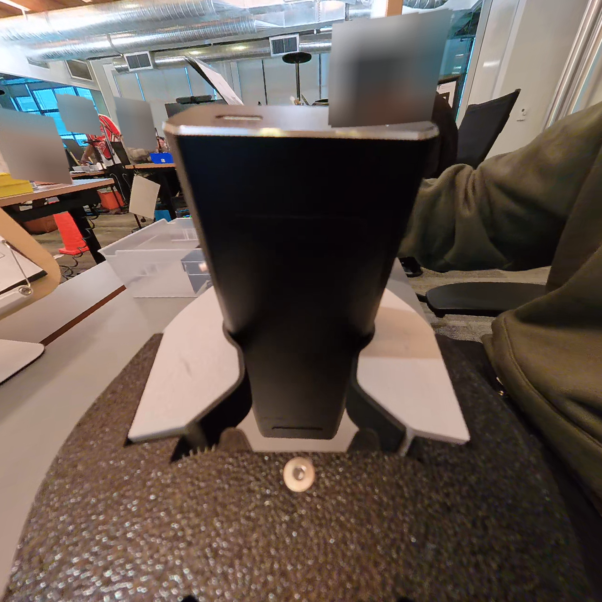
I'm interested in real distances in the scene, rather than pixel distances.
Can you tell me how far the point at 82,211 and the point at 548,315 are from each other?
272.9 centimetres

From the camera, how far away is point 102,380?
32.3 cm

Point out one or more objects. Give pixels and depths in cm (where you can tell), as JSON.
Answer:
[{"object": "clear bin", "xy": [156, 260]}, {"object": "olive sleeve", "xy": [488, 211], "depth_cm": 36.6}, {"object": "black USB hub", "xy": [299, 228], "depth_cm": 5.8}]

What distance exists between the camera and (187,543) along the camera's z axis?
4.1 cm

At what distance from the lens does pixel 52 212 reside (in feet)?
5.233

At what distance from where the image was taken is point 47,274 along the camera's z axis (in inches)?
14.23

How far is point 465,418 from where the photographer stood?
63 millimetres

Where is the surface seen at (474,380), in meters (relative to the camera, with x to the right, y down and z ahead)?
(0.050, 0.023, 0.073)

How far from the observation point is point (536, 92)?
2.856 metres

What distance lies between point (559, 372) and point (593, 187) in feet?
0.618

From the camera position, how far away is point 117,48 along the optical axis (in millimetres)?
4932

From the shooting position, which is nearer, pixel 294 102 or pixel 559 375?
pixel 559 375

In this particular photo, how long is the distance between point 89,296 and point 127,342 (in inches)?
8.88

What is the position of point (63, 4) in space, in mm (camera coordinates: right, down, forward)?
(-3998, -4985, 4252)

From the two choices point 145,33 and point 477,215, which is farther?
point 145,33

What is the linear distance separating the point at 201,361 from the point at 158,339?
2.1 cm

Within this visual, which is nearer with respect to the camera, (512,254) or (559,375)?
(559,375)

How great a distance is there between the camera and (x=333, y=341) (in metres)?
0.084
